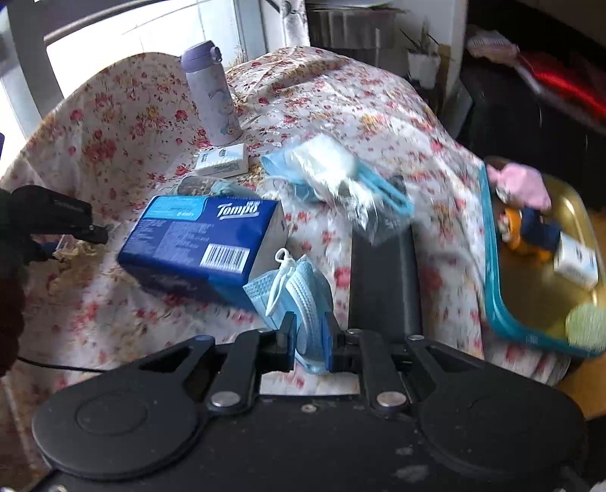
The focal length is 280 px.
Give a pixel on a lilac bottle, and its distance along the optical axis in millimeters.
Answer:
(212, 98), 376 millimeters

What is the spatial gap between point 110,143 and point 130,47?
281.2cm

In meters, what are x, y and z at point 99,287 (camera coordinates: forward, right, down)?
(0.281, -0.263, 0.047)

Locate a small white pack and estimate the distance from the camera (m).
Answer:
(224,159), 0.357 m

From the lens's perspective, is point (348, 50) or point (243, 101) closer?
point (243, 101)

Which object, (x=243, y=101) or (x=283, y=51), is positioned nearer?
(x=243, y=101)

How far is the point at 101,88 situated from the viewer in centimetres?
30.2

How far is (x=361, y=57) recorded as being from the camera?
766mm

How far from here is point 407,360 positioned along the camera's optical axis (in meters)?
0.087

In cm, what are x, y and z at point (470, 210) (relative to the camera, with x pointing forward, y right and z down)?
(32.8, 21.4, -5.1)

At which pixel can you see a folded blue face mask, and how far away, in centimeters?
(299, 299), 13.5 centimeters

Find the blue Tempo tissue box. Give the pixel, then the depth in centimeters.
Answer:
(205, 242), 22.7 centimeters

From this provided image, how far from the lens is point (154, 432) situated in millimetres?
43

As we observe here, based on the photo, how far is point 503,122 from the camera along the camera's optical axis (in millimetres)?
704

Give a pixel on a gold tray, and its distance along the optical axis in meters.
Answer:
(530, 287), 0.251 meters

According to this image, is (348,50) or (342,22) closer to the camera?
(342,22)

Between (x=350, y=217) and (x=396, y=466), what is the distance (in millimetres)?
197

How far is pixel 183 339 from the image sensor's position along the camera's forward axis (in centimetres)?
23.5

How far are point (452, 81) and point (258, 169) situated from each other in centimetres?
104.5

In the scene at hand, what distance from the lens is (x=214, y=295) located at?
23.7cm

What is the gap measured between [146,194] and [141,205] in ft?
0.065

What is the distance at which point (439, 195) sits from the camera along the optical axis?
0.326 metres
